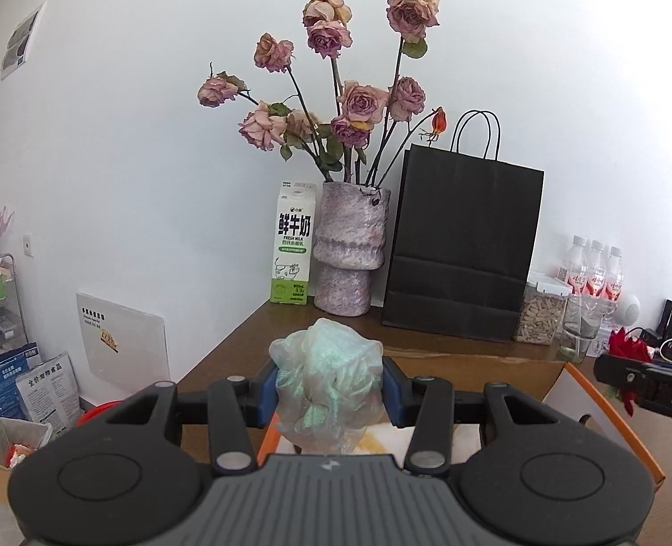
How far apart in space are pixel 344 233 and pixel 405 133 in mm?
256

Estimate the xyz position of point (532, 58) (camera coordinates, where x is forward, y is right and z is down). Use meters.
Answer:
(0.537, 0.448, -0.493)

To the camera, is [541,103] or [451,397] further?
[541,103]

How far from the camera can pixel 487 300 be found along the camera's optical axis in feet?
1.87

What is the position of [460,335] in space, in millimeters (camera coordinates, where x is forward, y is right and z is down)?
(591, 237, 117)

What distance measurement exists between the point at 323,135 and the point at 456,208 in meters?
0.27

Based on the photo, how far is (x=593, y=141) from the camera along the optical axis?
0.55m

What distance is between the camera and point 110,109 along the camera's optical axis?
2.411 ft

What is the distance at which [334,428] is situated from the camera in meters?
0.12

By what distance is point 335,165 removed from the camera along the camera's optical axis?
566mm

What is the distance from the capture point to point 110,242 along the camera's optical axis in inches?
32.74

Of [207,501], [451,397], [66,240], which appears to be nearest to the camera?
[207,501]

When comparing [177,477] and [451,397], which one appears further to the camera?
[451,397]

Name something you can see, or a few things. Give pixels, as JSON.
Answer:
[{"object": "crumpled pale green mesh ball", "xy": [330, 385]}, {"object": "orange cardboard box", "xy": [609, 412]}]

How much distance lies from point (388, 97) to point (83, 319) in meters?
1.18

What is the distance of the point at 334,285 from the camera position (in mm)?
626

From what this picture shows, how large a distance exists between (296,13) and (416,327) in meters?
0.76

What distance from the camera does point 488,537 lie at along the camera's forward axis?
35mm
